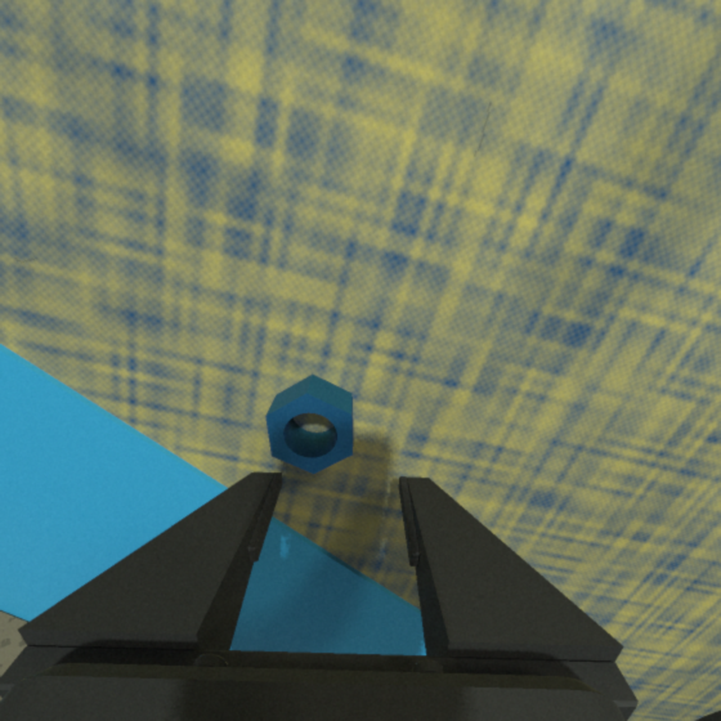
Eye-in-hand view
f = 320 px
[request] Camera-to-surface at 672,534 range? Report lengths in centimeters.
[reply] 13.4 centimetres
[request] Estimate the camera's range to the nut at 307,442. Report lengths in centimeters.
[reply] 10.6 centimetres
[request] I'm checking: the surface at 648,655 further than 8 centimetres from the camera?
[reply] yes
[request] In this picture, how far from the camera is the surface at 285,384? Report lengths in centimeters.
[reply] 10.5 centimetres
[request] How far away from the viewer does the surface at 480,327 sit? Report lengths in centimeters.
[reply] 9.8 centimetres
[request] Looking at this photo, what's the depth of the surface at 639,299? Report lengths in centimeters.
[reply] 9.5 centimetres
